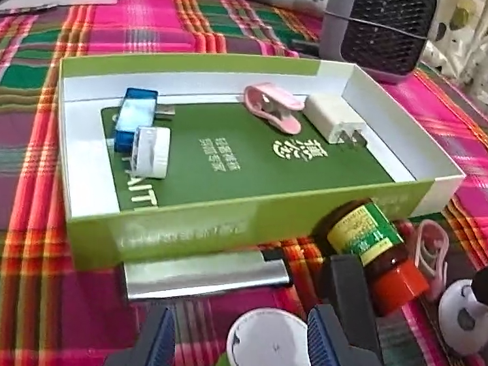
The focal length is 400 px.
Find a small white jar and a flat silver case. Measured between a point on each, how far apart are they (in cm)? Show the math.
Small white jar: pixel (153, 151), depth ≈ 20.0 cm
Flat silver case: pixel (204, 278), depth ≈ 17.5 cm
Gap across the image ≈ 6.6 cm
Depth gap = 20.0 - 17.5 = 2.5 cm
Straight-line distance = √(gap across the image² + depth gap²) = √(6.6² + 2.5²) = 7.1 cm
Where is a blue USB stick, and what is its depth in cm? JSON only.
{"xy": [135, 115], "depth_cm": 23.2}
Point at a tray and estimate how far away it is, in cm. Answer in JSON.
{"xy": [240, 219], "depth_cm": 18.1}
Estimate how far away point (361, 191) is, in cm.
20.0
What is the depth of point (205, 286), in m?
0.172
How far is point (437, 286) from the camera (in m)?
0.194
